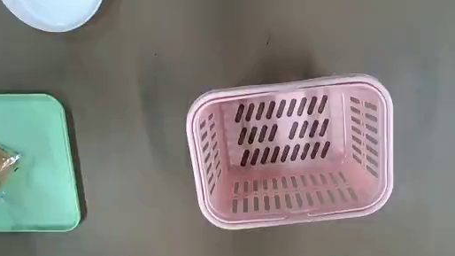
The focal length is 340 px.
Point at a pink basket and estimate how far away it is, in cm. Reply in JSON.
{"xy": [292, 152], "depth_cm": 62.1}
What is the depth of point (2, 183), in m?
0.590
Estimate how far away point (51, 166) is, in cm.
63.3
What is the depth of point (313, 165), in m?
0.625
